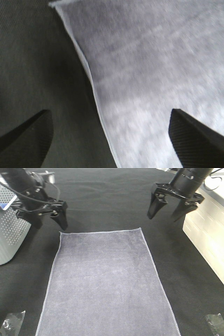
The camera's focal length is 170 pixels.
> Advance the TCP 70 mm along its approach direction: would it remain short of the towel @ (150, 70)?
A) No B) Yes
B)
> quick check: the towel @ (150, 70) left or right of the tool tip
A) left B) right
B)
